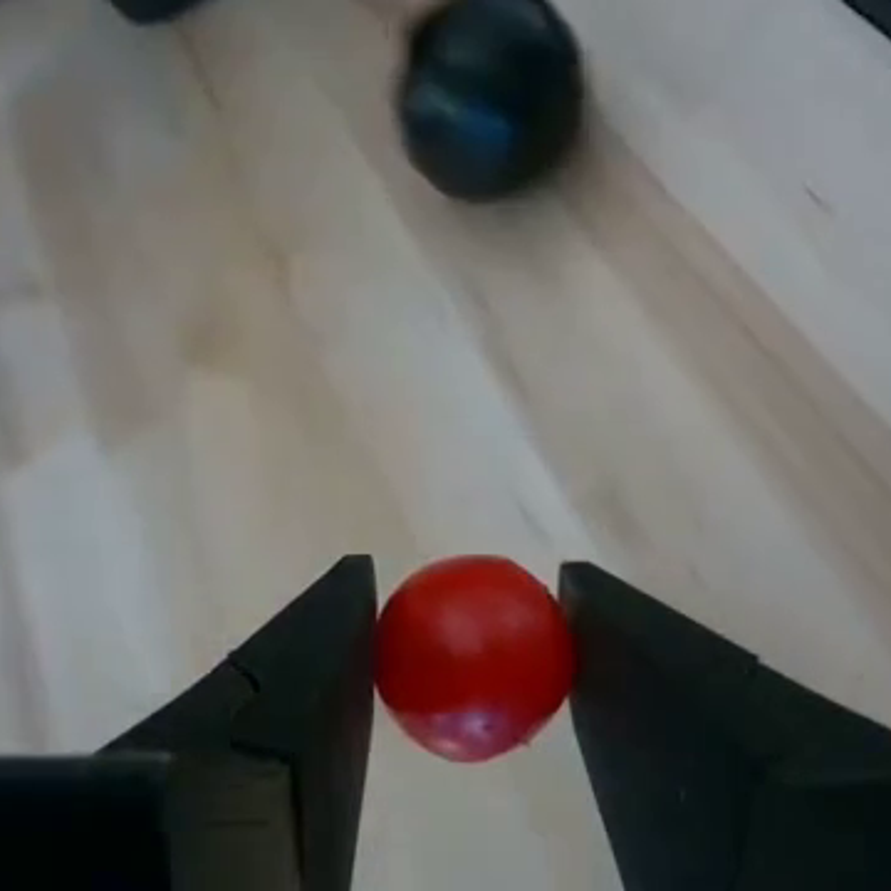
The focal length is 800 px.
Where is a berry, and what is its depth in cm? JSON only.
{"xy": [469, 657], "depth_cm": 8.9}
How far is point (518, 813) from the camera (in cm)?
19.3
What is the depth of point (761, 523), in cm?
19.3
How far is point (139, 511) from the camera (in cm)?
26.8
